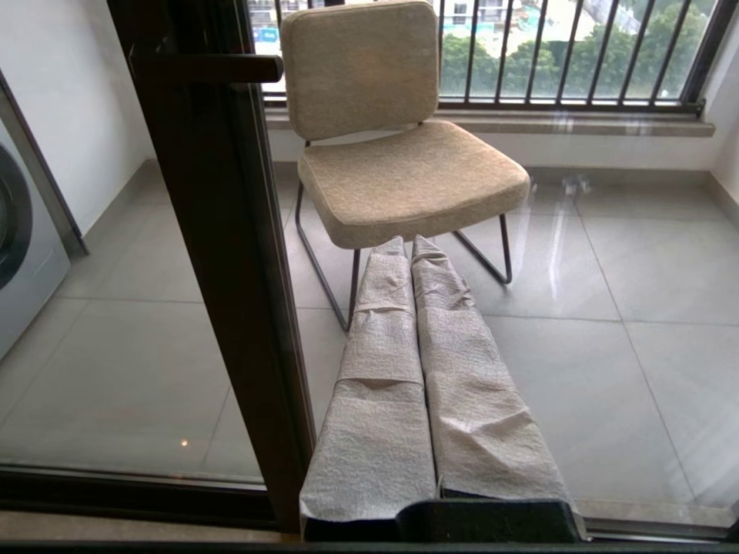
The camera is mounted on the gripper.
Is it more than 10 feet from the camera to point (586, 319)? Reply YES or NO.
NO
What's the distance between point (523, 252) and point (586, 319)?
approx 1.1 feet
Need to know how much deeper point (346, 108) is than point (555, 437).
About 1.2 feet further away.
What's the camera's distance to point (228, 312)?
2.0 feet or so.
Check which of point (523, 252) and point (605, 435) is farther from the camera.
Point (523, 252) sits farther back.
Point (297, 445) — depth?
Point (297, 445) sits about 2.7 feet away.
Could you tell me how far apart point (555, 437) and point (297, 445) really are?
Somewhere around 2.4 feet.
